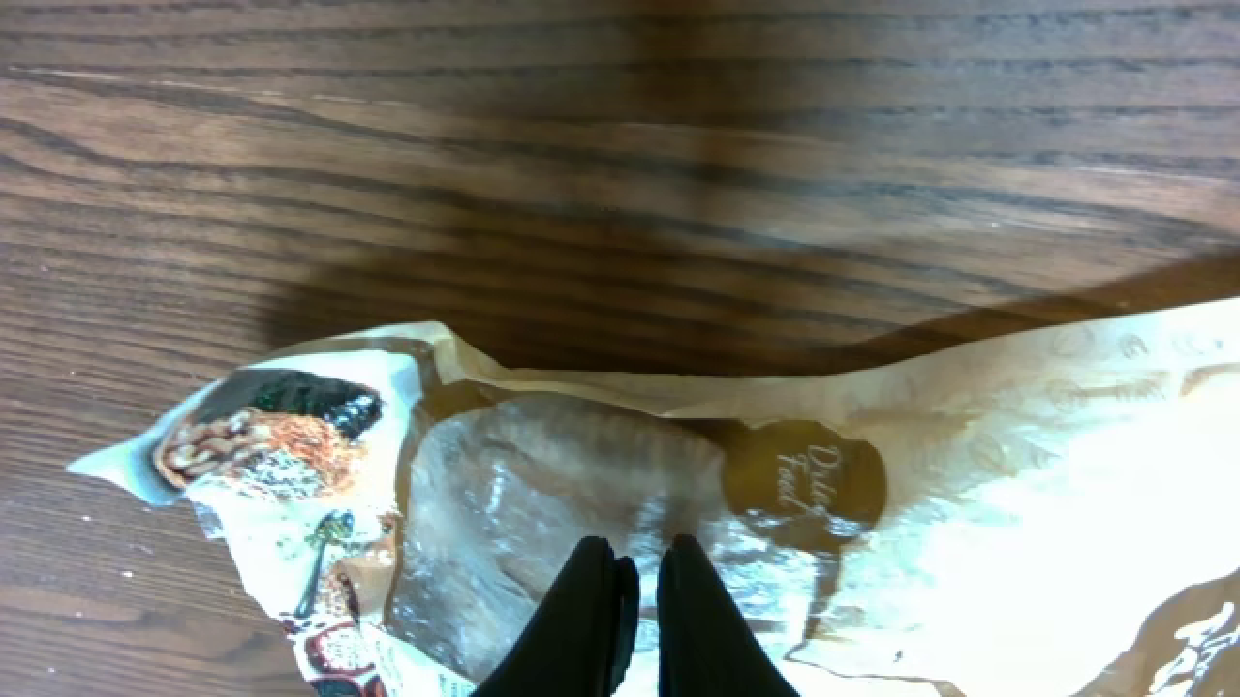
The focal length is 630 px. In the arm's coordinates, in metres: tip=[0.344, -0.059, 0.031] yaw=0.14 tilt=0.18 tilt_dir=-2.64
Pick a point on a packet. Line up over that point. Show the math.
Packet: at (954, 506)
Where the gripper would land: (649, 423)
Offset right in the image ≈ 0.050 m
Offset up in the image ≈ 0.007 m (measured in the arm's xy plane; from this camera angle, the point appears below the landing spot)
Image right, in the arm's axes = (cos(yaw), sin(yaw)) = (cos(0.14), sin(0.14)) = (0.990, 0.140)
Image up, in the arm's axes = (-sin(yaw), cos(yaw)) = (-0.140, 0.990)
Move = offset right × image right + offset up × image up = 0.050 × (0.990, 0.140) + 0.007 × (-0.140, 0.990) = (0.049, 0.014) m
New position = tip + move = (0.344, -0.059) + (0.049, 0.014) = (0.393, -0.045) m
Length of the move = √(0.049² + 0.014²) = 0.051 m
Already lined up (within 0.02 m)? 0.051 ≥ 0.02, so no
